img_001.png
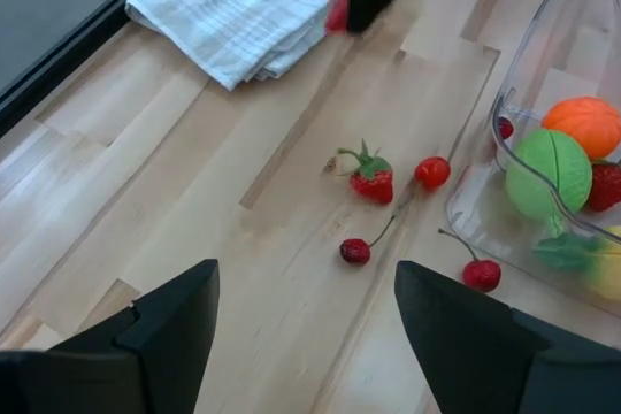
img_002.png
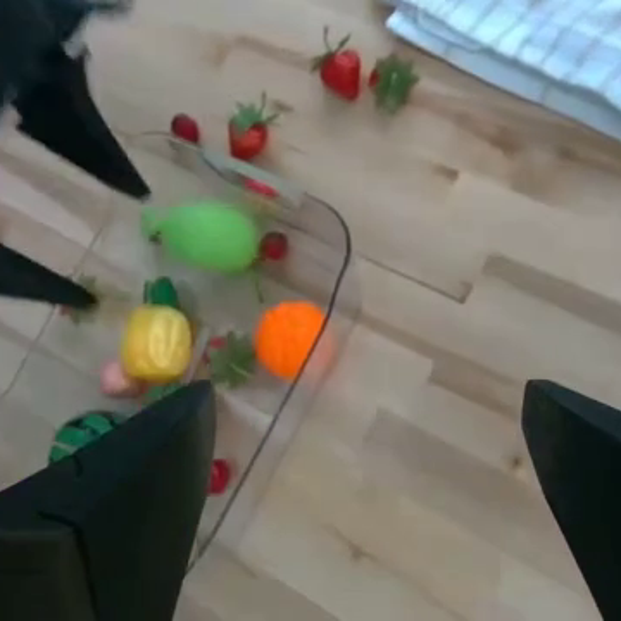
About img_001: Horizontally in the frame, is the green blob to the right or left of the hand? right
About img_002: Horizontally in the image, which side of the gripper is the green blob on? left
